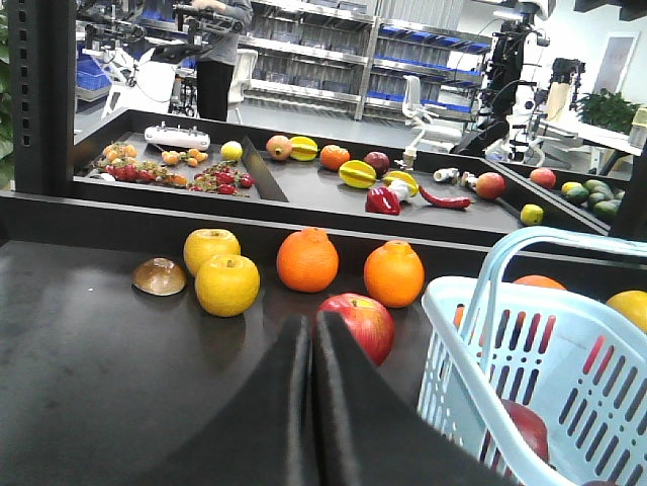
Quick sanity check: the point at (92, 211) more than 100 centimetres out from the camera? (yes/no) Answer: No
Estimate, in the real 3D scene, the distance from the point at (67, 94) to the point at (539, 460). Spell it out. Answer: Seventy-four centimetres
How far into the scene is the point at (384, 273), counting from the camera? Spell it out. Answer: Seventy-one centimetres
Less than 120 centimetres from the camera: is that where the point at (237, 348) is? (yes/no) Answer: Yes
